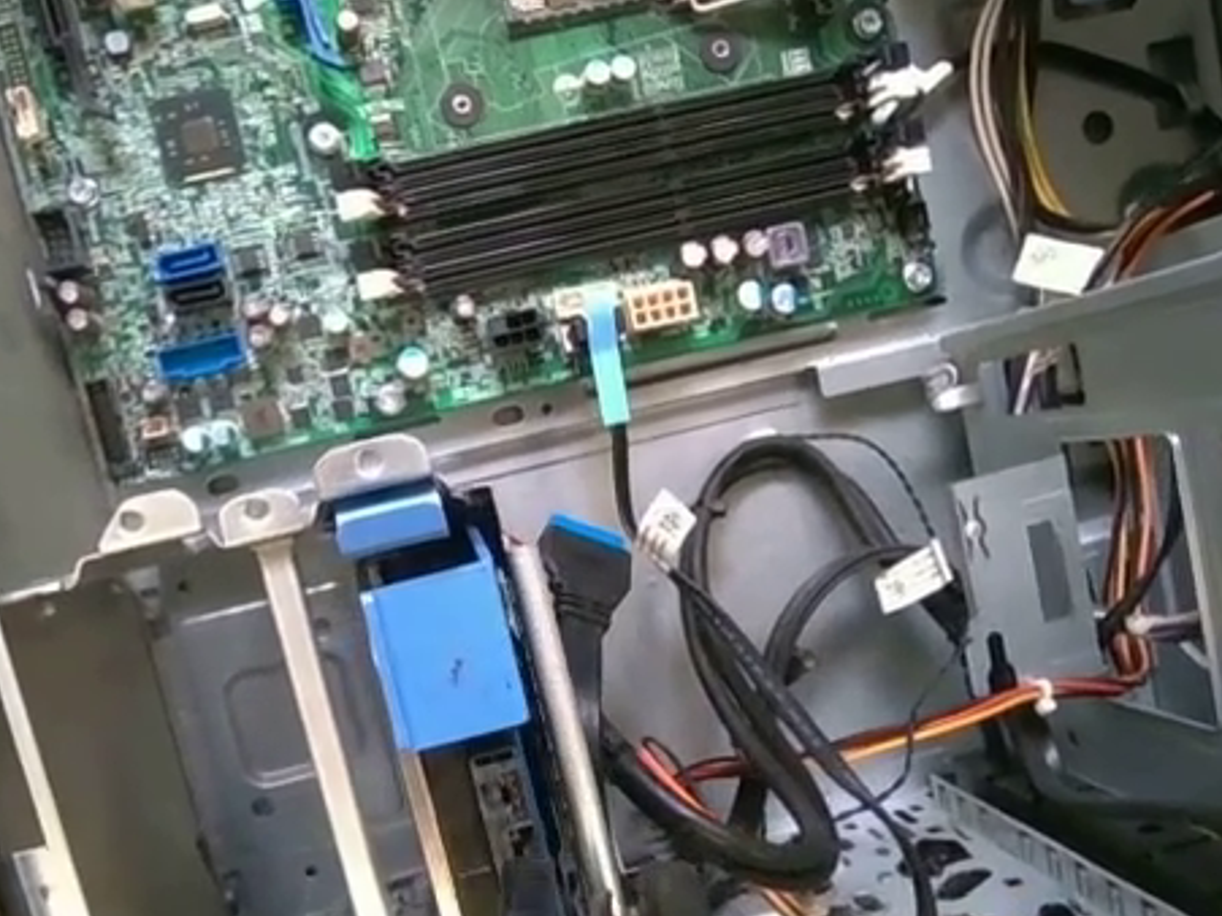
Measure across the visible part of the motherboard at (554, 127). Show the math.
Real span ≈ 23.3 cm
Edge pixels: (30, 216), (880, 73)
Apparent span = sqrt((880 - 30)^2 + (216 - 73)^2) = 862 px
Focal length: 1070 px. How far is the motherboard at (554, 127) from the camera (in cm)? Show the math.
Distance from the camera = focal length * real span / apparent span = 1070 * 23.3 / 862 = 28.9 cm
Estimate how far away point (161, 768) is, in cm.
29.0
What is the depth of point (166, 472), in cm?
29.7
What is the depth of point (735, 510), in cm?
32.6
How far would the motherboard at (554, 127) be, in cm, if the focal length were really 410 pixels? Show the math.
Distance from the camera = focal length * real span / apparent span = 410 * 23.3 / 862 = 11.1 cm
